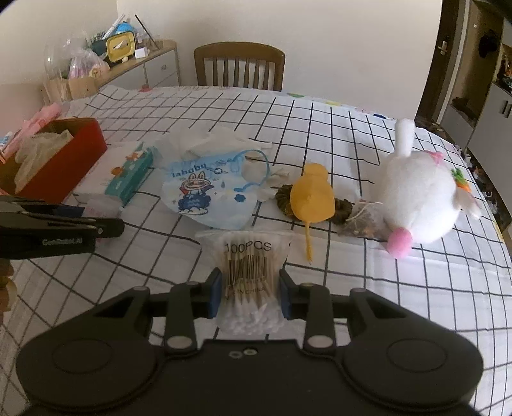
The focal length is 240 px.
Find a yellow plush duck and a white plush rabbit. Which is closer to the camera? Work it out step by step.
Yellow plush duck: at (312, 195), depth ~ 20.2 cm
White plush rabbit: at (420, 195), depth ~ 18.1 cm
Compare the depths: 18.1 < 20.2
Closer: white plush rabbit
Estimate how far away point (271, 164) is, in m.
0.305
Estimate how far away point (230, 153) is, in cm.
26.8
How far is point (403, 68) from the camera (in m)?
0.803
